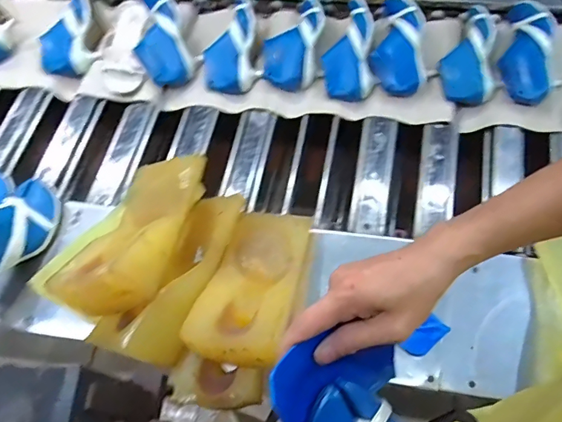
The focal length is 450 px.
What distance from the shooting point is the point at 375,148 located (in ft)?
2.942

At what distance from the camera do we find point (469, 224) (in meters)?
0.349

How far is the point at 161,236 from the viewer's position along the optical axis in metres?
0.664

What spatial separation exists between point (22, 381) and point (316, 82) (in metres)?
0.756

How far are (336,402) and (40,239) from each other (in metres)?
0.684

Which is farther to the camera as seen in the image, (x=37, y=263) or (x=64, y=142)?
(x=64, y=142)

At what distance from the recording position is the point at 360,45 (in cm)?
94.5

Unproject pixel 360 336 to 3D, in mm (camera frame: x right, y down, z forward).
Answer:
(62, 97, 332)

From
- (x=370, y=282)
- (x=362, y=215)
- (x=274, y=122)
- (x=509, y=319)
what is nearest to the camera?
(x=370, y=282)

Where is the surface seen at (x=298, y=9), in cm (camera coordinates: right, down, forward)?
(4.5, -45.7, 106.5)

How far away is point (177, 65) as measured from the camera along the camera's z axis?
39.03 inches

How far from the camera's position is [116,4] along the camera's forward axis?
1.193 m

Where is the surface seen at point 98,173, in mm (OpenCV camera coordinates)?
(-367, -73, 980)

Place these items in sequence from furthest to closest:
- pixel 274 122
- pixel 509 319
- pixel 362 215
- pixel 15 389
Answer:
pixel 274 122
pixel 362 215
pixel 509 319
pixel 15 389

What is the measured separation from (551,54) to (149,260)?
0.853m

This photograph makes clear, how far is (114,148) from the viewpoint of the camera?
3.260ft

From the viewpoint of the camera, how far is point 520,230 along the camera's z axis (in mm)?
356

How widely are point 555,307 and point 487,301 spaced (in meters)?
0.102

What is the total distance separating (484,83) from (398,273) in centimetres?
69.7

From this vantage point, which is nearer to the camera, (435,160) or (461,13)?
(435,160)

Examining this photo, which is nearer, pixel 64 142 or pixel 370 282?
pixel 370 282

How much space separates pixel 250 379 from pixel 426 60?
708 millimetres

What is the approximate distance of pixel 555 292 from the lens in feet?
2.078
